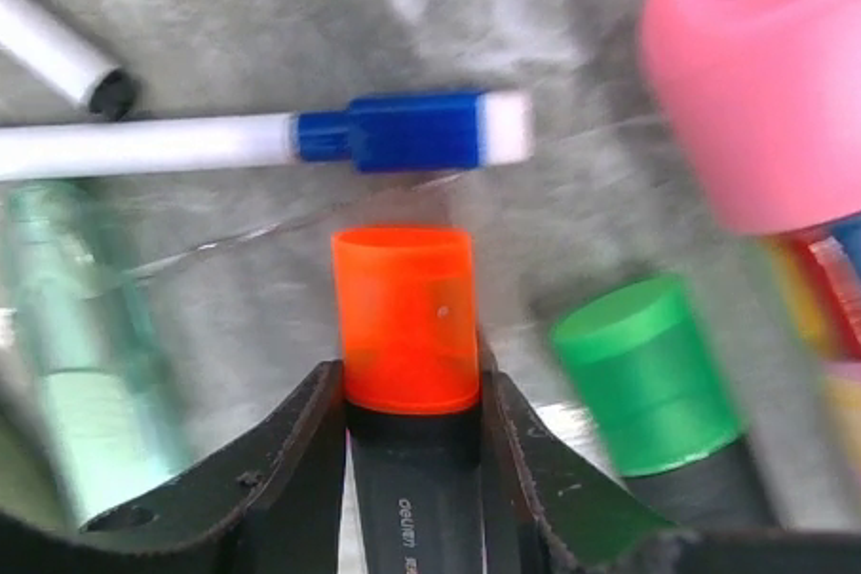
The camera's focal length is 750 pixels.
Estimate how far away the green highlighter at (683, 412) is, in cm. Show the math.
Actual size ≈ 2.4 cm
Edges: (606, 445), (729, 393)
Apparent size = sqrt((729 - 606)^2 + (445 - 393)^2) = 134 px
Depth = focal length * actual size / apparent size = 750 * 2.4 / 134 = 13.4 cm
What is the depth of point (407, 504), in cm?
14.2
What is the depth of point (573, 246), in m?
0.14
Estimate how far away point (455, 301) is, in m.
0.13
